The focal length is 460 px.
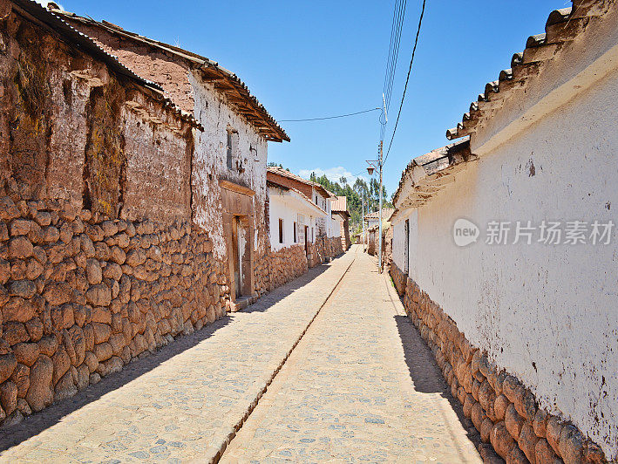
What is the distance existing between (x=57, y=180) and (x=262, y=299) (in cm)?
852

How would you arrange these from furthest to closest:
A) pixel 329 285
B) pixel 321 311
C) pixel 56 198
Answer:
pixel 329 285 → pixel 321 311 → pixel 56 198

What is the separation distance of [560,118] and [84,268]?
4878mm

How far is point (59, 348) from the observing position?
458cm

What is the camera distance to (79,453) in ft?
11.7

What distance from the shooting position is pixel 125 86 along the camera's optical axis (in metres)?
6.15

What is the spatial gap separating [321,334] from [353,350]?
4.28 feet

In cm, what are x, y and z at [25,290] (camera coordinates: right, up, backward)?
(-262, -55, -420)

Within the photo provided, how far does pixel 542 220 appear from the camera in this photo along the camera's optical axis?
3.04m

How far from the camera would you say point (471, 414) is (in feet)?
14.5

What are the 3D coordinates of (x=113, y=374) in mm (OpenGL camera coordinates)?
(-2370, -1730, -5527)

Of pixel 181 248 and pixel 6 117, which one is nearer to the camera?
pixel 6 117

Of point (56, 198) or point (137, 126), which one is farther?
point (137, 126)

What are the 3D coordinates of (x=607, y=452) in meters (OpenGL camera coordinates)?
(1.39, -1.02, -2.17)

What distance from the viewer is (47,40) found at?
15.6ft

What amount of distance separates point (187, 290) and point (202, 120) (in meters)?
3.53

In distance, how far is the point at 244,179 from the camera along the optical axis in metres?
12.3

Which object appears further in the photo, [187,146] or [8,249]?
[187,146]

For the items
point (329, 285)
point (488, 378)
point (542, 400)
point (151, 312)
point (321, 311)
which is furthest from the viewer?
point (329, 285)

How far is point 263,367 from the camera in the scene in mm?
6190

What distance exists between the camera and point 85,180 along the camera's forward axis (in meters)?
5.48

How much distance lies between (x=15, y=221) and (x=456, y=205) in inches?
190

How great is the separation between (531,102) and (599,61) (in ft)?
2.45
